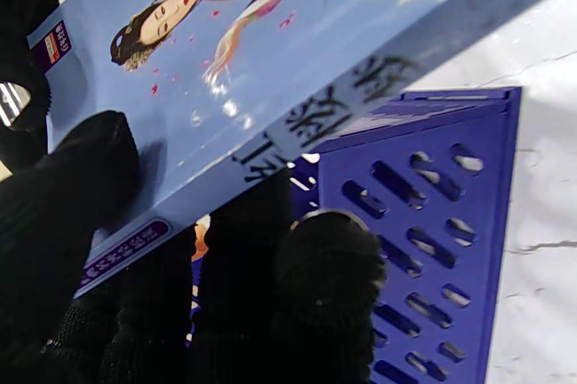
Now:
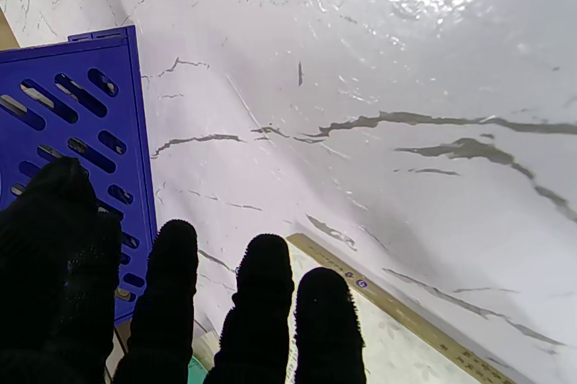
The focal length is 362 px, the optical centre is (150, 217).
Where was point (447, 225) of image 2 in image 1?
out of view
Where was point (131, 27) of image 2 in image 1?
[516, 89]
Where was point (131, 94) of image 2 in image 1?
[496, 174]
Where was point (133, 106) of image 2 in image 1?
[497, 188]
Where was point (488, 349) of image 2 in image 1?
out of view
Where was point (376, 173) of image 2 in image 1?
out of view
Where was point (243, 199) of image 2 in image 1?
out of view
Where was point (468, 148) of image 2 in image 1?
out of view
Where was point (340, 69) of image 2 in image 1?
out of view
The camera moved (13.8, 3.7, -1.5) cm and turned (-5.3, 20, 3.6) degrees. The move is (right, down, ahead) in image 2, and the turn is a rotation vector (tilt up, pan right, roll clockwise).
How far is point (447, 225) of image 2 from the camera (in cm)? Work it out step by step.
Same point in image 1: out of view, so can't triangulate
Estimated depth ≈ 11.9 cm
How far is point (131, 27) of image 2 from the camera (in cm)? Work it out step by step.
Same point in image 1: (516, 89)
Lens distortion: too large to triangulate
Estimated depth ≈ 26.6 cm
